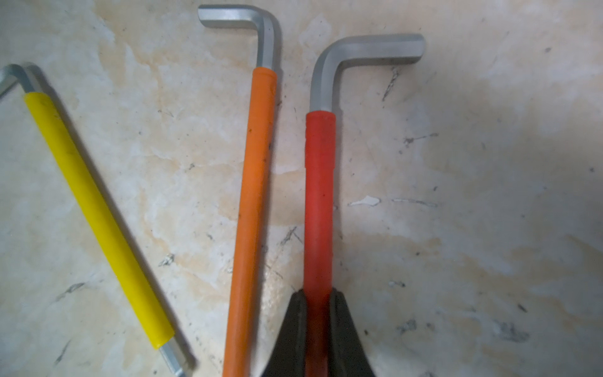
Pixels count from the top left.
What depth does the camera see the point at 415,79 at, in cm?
9.7cm.

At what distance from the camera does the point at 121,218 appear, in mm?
103mm.

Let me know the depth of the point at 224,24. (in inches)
4.0in.

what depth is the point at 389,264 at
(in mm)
94mm.

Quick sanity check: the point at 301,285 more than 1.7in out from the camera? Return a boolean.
True

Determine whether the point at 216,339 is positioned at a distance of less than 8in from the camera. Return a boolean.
True

